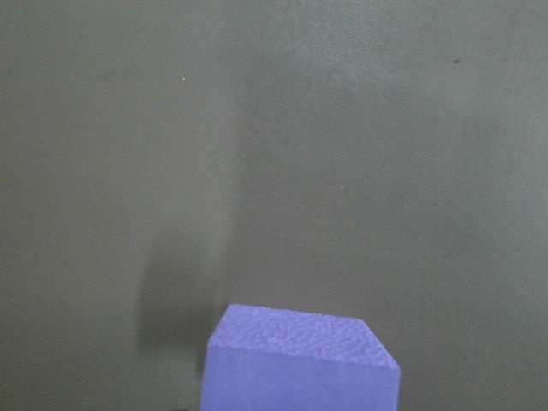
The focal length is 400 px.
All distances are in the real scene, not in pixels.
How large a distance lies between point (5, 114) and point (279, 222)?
0.142 metres

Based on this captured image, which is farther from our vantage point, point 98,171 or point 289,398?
point 98,171

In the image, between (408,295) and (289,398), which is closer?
(289,398)

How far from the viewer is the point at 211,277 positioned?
0.604ft

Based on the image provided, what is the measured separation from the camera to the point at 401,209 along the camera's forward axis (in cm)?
18.5

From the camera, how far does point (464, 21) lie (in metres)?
0.189

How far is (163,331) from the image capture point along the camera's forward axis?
7.20 inches

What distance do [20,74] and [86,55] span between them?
3.3cm

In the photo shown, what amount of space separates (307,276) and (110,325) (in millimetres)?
94

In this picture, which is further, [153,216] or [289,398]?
[153,216]

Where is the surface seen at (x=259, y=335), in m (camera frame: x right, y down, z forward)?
(-0.006, 0.046, 0.140)

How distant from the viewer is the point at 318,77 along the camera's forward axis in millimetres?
189

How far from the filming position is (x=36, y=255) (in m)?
0.186

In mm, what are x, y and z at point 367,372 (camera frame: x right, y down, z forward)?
(29, 52, 123)

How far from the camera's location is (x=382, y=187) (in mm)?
186

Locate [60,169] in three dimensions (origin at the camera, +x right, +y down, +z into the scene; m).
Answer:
(-0.102, -0.017, 0.188)

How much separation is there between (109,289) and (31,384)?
0.186 ft

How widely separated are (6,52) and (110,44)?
51 millimetres

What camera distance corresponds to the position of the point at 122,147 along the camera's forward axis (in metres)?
0.188

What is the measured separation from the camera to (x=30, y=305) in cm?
18.4
